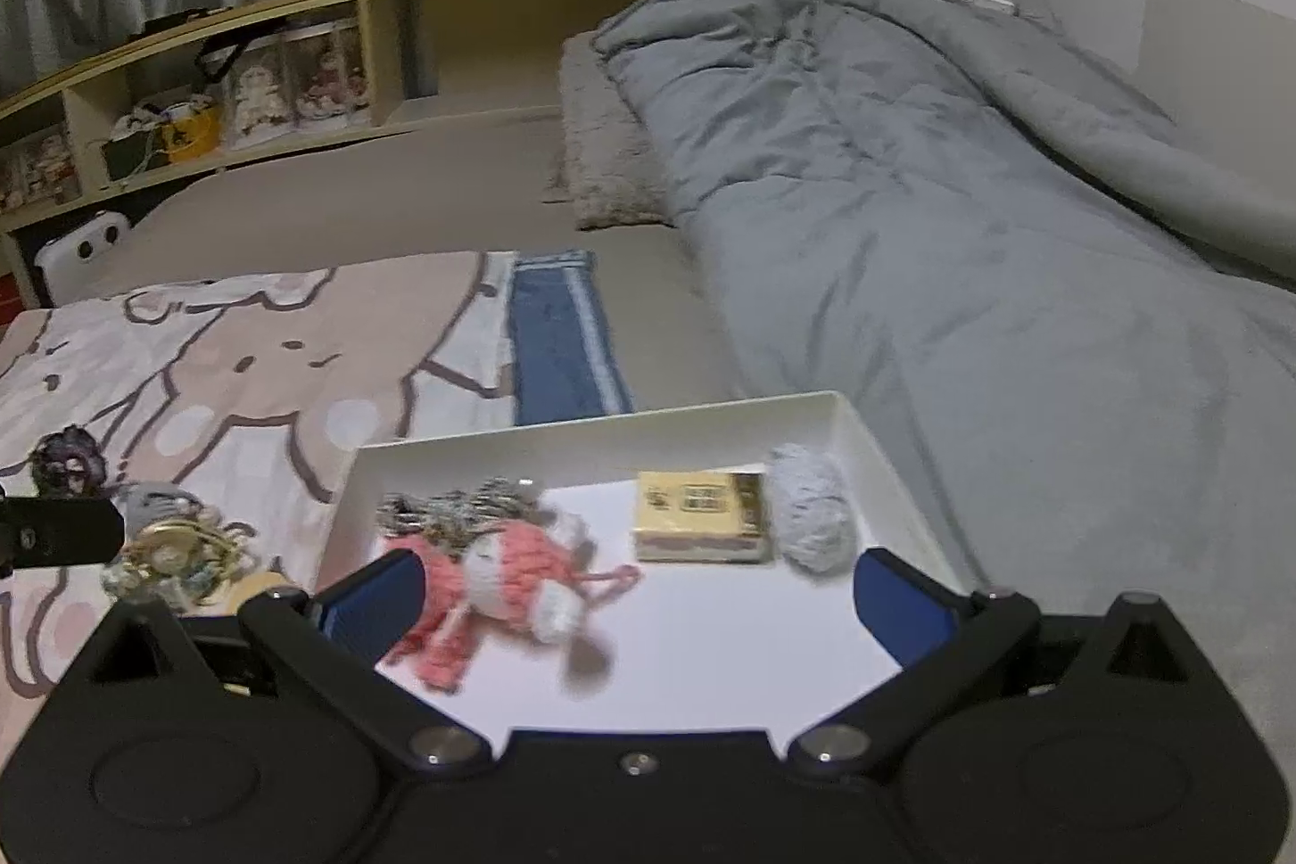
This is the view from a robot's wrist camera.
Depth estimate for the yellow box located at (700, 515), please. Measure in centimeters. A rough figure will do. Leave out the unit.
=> 36
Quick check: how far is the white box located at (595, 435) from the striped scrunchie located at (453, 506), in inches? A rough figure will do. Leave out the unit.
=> 4
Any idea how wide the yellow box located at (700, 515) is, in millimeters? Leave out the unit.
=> 73
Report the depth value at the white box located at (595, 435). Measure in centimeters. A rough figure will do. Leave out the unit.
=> 41
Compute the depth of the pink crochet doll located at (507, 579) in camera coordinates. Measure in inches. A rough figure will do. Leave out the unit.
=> 12
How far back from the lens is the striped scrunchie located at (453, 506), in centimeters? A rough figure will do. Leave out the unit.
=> 36
